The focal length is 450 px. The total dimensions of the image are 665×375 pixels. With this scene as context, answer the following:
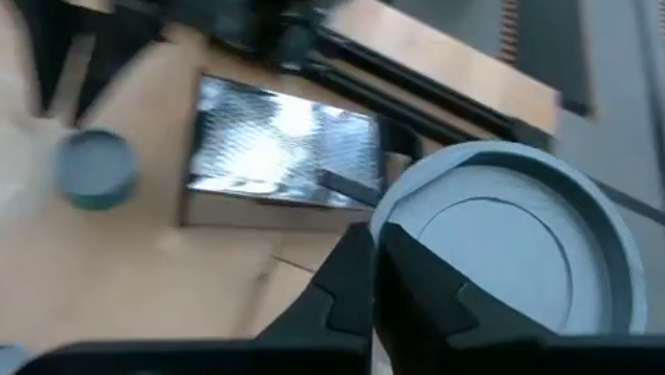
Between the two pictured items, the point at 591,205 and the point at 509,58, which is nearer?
the point at 591,205

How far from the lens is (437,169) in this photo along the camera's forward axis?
0.114m

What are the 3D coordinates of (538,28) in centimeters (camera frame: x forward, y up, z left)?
(218.7, 78.9, -102.3)

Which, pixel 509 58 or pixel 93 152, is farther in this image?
pixel 509 58

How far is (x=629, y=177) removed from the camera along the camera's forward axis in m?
1.860

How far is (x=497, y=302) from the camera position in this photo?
0.068 metres

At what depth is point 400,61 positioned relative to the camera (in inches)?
22.58

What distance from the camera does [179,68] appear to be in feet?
1.551

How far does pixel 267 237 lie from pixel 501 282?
0.321m

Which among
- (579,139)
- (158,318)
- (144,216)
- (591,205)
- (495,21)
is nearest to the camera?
(591,205)

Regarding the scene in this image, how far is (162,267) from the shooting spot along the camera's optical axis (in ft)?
1.234

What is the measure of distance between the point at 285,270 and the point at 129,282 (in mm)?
128

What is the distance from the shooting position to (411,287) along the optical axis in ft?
0.246

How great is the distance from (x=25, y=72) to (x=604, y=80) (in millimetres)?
2391

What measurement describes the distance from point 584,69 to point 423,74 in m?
1.950

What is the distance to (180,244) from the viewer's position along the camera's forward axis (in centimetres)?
38.9

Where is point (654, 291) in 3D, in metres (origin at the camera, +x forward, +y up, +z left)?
(1.616, -0.375, -1.166)

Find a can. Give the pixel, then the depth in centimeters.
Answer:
(516, 252), 11.3 centimeters
